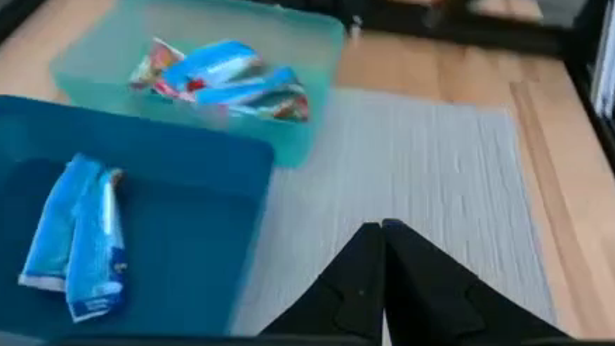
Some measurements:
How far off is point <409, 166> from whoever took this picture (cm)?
46.7

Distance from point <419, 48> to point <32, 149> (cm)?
47.3

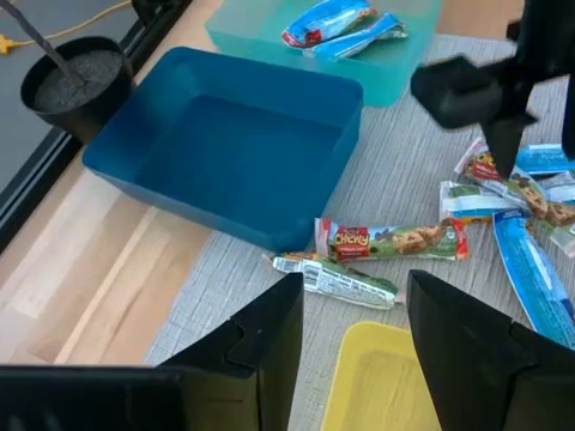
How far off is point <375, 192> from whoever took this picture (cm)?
40.0

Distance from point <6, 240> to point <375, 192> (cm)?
43.1

